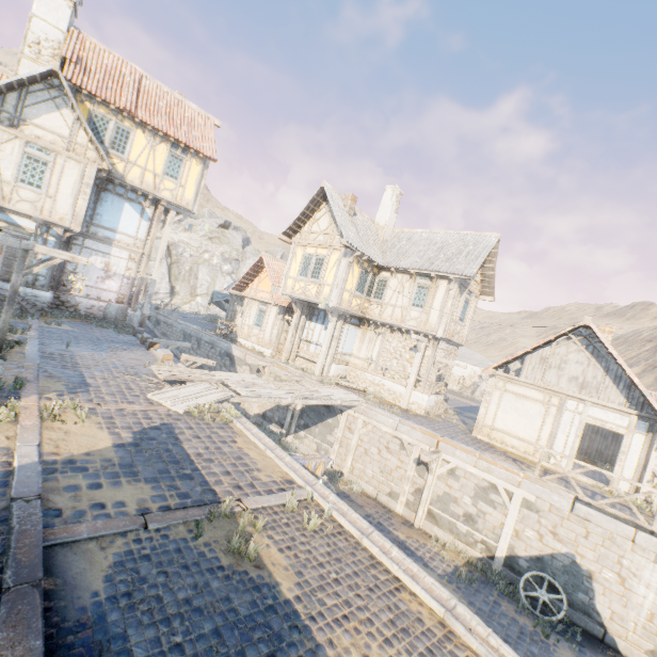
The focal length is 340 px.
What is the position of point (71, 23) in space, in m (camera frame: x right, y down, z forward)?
(-11.81, -14.03, 15.97)

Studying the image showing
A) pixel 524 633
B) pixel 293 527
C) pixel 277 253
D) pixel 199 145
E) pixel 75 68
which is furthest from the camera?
pixel 277 253

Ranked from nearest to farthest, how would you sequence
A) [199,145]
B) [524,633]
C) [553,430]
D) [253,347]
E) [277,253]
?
[524,633] < [553,430] < [199,145] < [253,347] < [277,253]

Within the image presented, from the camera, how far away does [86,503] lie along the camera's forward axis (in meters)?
4.47

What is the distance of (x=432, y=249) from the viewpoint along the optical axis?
18626 millimetres

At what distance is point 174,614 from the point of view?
3342mm

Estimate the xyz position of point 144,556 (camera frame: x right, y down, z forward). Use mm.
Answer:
(-2114, 2620, 3937)

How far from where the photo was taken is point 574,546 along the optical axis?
32.9 feet

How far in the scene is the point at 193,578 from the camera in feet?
12.5

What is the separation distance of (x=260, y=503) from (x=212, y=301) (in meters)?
28.6

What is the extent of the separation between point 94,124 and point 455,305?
18900 mm

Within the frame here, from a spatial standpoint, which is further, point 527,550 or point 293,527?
point 527,550

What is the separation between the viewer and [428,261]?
704 inches

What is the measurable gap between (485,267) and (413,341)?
6.02 metres

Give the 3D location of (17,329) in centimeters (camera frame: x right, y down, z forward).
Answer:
(-1001, 2, 1112)

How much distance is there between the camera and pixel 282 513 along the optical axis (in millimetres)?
5495

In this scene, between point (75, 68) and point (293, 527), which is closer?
point (293, 527)

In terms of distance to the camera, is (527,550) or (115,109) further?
(115,109)

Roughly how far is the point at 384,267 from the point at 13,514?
1720 centimetres

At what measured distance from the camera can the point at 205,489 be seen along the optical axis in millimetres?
5530

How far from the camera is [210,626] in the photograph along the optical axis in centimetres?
333

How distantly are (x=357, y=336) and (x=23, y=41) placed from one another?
2040cm

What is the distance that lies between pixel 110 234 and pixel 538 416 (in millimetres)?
21599
